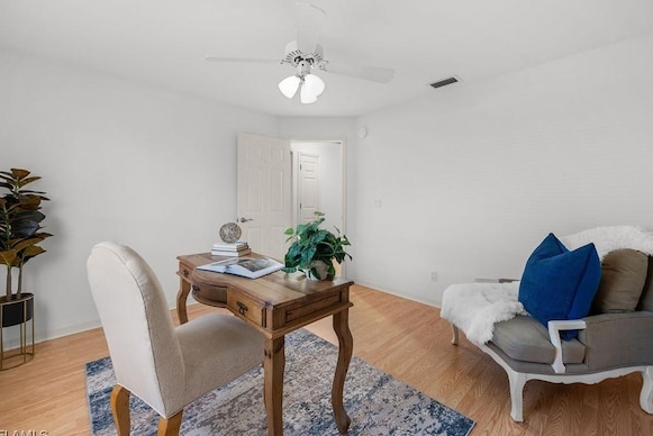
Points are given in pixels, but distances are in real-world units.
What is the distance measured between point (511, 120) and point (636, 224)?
1.24 metres

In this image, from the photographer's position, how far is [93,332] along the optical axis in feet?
8.85

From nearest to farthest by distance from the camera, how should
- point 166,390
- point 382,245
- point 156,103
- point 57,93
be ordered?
1. point 166,390
2. point 57,93
3. point 156,103
4. point 382,245

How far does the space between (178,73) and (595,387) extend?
4.11 m

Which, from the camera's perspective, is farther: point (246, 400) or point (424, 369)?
point (424, 369)

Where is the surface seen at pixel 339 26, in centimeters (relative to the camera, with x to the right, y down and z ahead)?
(9, -130, 188)

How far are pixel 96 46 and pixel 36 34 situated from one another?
0.34 meters

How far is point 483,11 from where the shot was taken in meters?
1.73

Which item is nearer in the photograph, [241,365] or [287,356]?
[241,365]

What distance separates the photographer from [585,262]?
5.10 ft

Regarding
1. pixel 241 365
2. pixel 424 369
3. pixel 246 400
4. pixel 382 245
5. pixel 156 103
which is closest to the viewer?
pixel 241 365

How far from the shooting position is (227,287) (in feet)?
4.74

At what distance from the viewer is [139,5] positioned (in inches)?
67.7

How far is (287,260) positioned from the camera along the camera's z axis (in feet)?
4.82

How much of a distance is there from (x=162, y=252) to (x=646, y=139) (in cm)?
437

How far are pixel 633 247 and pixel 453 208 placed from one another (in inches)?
58.0

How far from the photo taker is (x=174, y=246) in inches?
127

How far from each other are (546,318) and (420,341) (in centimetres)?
108

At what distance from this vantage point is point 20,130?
2.35 m

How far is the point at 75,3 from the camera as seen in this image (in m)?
1.72

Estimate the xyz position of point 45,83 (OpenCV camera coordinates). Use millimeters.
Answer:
(-2391, -1146, 2419)

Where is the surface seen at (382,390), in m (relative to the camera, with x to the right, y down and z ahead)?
(0.36, 1.11, 1.86)

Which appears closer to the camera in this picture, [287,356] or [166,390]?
[166,390]
